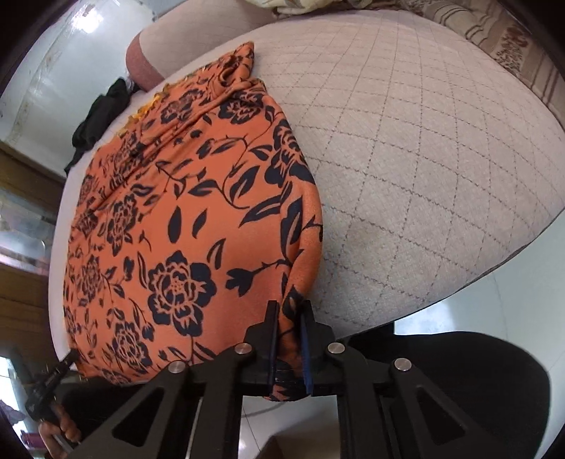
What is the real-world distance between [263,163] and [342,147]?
62mm

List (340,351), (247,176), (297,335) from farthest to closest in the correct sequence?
1. (247,176)
2. (297,335)
3. (340,351)

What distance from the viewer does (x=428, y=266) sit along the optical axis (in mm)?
116

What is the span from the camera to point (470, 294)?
0.473 metres

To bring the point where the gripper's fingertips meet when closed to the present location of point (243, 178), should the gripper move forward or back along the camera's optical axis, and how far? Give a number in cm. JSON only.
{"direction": "forward", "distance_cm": 3.5}

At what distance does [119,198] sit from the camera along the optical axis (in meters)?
0.231

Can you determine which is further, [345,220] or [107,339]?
[107,339]

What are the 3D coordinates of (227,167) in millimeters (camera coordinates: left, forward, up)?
(50, 174, 71)

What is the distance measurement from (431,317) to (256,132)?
24.60 inches

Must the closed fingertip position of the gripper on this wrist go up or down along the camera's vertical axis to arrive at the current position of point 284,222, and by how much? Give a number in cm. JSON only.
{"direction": "up", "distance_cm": 5.4}

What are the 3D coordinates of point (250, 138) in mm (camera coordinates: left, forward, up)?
(31, 174, 99)

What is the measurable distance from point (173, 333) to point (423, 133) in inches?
10.46

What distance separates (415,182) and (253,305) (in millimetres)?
141

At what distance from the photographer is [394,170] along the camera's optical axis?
13.4 centimetres

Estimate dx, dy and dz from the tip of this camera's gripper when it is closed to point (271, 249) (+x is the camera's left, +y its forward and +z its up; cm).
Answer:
(1.0, 1.3, 3.7)

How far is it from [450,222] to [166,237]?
229mm

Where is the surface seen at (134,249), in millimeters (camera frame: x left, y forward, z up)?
(164, 194, 0)

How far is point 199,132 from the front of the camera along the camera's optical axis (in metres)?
0.205

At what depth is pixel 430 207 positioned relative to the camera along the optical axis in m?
0.121

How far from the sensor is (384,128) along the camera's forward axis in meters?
0.143

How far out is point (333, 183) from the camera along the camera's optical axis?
14.6 centimetres

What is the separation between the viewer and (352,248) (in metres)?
0.133

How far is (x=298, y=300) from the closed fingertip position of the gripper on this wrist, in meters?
0.024

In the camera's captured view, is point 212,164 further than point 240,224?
Yes

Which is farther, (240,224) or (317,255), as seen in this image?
(240,224)

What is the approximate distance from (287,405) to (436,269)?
2.034ft

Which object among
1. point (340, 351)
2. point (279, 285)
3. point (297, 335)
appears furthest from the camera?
point (279, 285)
